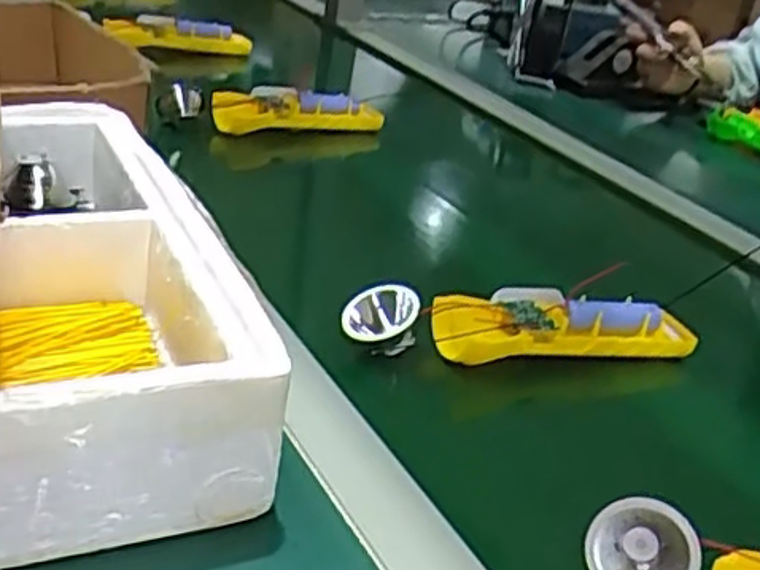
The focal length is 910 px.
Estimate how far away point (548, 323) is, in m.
0.537
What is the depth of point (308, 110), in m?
0.831
